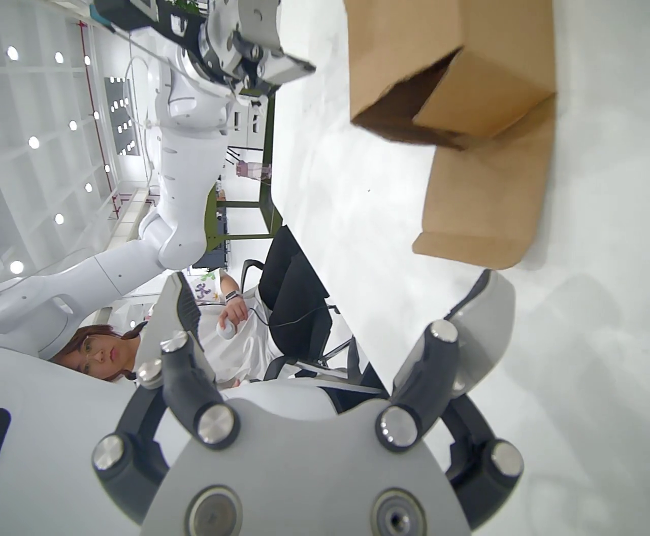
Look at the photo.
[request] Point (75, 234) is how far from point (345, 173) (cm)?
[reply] Estimated: 688.9 centimetres.
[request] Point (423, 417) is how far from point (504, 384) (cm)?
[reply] Estimated: 14.5 centimetres.
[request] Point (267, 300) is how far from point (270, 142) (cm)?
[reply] Estimated: 74.8 centimetres.
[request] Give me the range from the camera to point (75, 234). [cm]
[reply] Estimated at 493.8 centimetres.
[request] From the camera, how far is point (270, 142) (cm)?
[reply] Depth: 115.6 centimetres.
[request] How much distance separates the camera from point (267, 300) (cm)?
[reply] It's 92.6 centimetres away.
